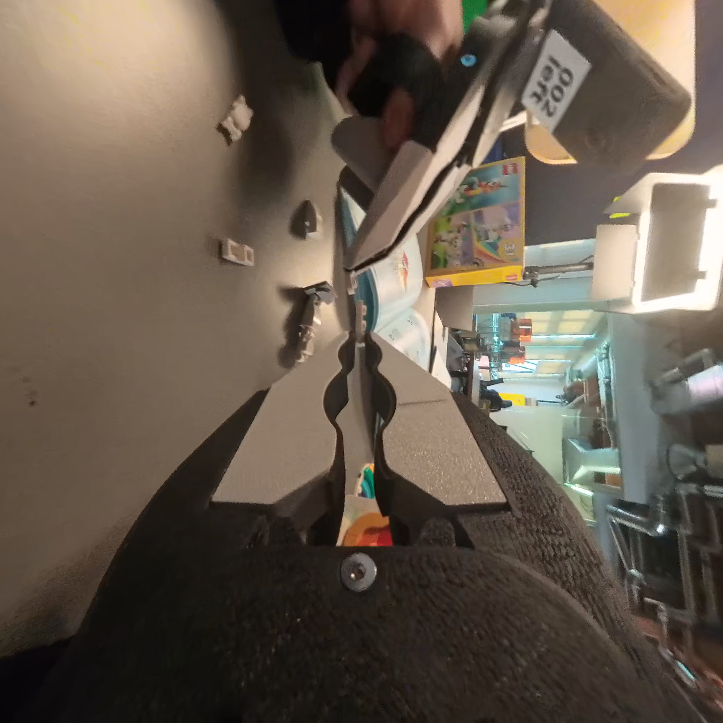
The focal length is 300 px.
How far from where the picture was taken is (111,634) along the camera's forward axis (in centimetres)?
4.7

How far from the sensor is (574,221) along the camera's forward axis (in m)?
1.940

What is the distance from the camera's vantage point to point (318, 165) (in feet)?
0.673

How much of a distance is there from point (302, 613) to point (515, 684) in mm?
30

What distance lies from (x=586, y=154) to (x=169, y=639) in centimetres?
26.3

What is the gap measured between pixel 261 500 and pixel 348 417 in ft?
0.631

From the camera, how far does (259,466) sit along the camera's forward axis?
0.238ft

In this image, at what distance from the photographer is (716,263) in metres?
0.453

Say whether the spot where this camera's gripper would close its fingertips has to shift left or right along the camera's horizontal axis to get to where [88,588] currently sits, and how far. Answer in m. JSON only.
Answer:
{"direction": "left", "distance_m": 0.084}

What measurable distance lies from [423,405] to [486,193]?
20.15 inches

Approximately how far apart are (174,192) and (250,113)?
63 millimetres

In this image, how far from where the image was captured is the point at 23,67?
7.9 centimetres

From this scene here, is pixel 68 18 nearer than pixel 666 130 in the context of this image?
Yes

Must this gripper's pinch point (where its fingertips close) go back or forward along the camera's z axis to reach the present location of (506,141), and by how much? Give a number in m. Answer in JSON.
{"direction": "forward", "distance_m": 1.075}

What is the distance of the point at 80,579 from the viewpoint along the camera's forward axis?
0.091 m

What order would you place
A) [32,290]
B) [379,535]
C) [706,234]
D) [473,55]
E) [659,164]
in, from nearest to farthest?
[32,290] → [473,55] → [379,535] → [706,234] → [659,164]

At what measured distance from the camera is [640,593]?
12.590ft

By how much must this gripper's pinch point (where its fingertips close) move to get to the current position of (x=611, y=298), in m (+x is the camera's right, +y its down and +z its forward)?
(0.593, -0.136, 0.565)

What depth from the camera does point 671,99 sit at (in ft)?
0.468

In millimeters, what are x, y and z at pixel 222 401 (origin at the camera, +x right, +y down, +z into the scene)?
(-63, 18, 138)

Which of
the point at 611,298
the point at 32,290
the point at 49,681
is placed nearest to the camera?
the point at 49,681

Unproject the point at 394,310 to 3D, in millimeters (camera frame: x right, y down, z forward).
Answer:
(34, -53, 311)

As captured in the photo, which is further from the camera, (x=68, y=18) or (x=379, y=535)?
(x=379, y=535)

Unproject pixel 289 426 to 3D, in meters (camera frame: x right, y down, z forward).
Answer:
(-0.020, 0.018, 0.083)

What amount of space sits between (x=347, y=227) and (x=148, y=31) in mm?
148

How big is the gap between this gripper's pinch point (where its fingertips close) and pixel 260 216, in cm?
8.0

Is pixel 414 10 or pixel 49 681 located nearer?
pixel 49 681
